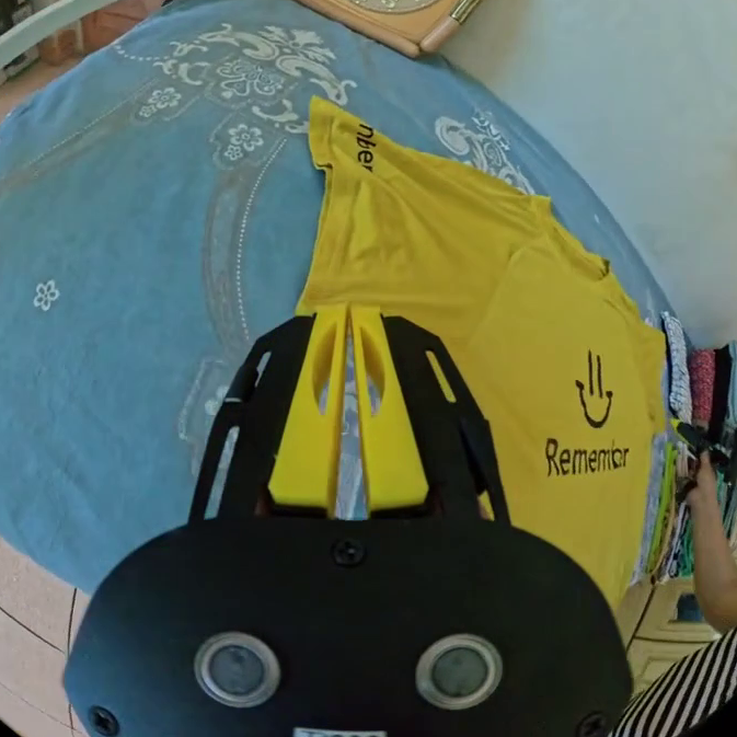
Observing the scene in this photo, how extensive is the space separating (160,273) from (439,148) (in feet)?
1.788

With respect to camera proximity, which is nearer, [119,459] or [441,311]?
[119,459]

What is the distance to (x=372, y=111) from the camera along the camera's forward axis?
43.5 cm

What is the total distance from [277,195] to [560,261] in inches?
24.28

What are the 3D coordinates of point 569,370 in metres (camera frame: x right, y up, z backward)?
(0.405, -0.017, -0.547)

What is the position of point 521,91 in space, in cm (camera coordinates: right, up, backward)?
(53.2, 87.9, -66.6)

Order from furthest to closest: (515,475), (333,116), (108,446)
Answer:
(515,475) → (333,116) → (108,446)

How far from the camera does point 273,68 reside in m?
0.354

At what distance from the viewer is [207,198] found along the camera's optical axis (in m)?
0.292

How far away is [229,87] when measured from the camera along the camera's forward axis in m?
0.315

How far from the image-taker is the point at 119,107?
0.234 metres

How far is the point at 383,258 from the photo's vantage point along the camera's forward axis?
1.233ft

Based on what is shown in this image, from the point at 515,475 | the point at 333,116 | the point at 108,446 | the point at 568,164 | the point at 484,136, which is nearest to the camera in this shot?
the point at 108,446

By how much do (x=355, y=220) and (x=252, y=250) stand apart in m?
0.139

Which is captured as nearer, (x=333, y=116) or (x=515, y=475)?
(x=333, y=116)

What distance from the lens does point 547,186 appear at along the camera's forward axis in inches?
26.85

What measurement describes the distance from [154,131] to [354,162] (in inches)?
11.24

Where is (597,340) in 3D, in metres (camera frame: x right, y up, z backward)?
(0.554, 0.048, -0.625)

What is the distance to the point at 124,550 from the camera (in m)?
0.212

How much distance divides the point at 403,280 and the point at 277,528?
14.43 inches

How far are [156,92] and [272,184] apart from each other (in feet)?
0.856

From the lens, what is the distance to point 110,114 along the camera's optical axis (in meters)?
0.227

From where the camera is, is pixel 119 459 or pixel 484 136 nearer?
pixel 119 459
